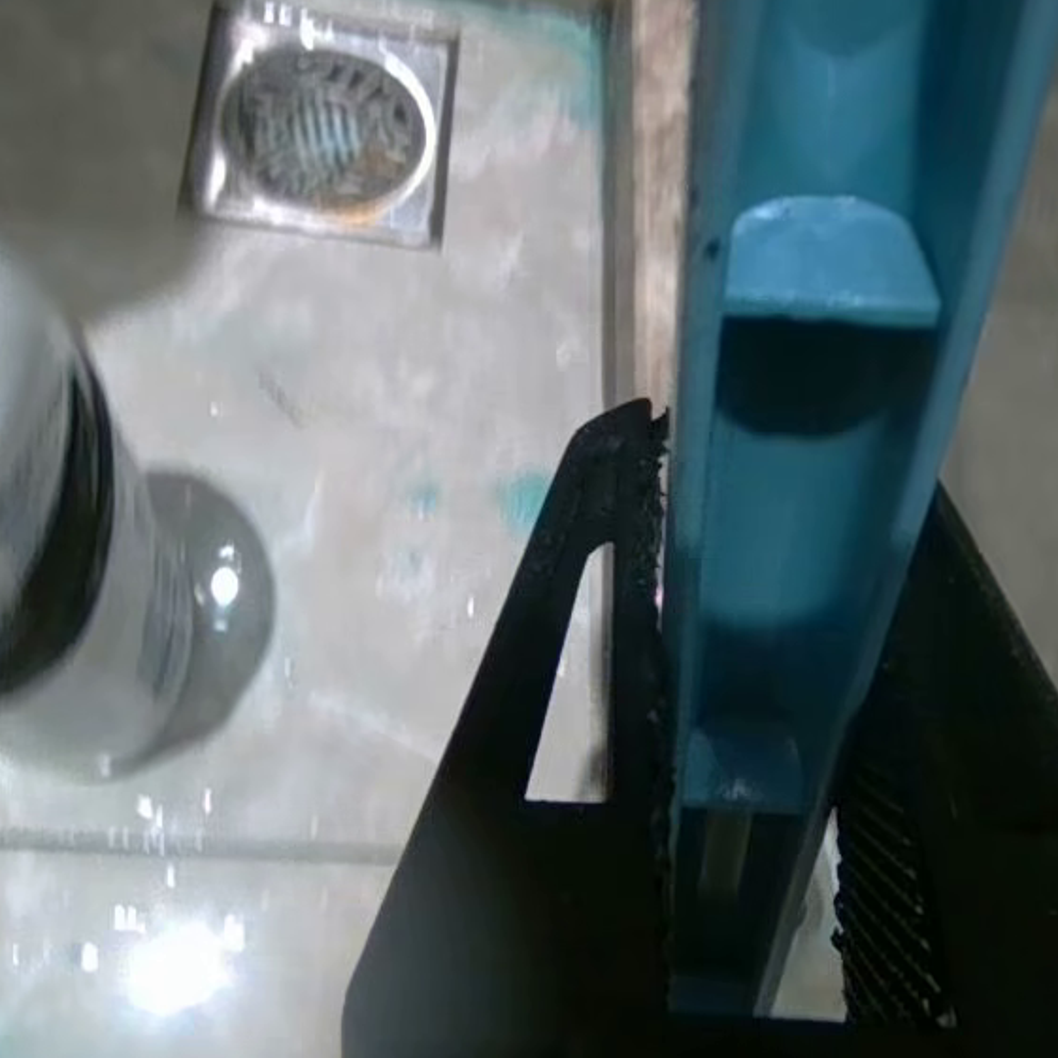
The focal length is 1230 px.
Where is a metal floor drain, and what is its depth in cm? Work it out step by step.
Pixel: (319, 142)
Edges: (199, 104), (443, 140)
Apparent size = √((443 - 199)² + (140 - 104)²) = 247 px
Physical size ≈ 9.4 cm
Distance = focal length · physical size / apparent size = 1230 · 9.4 / 247 = 46.8 cm
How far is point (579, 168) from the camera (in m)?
0.494
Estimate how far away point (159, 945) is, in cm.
37.2
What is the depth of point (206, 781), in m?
0.391
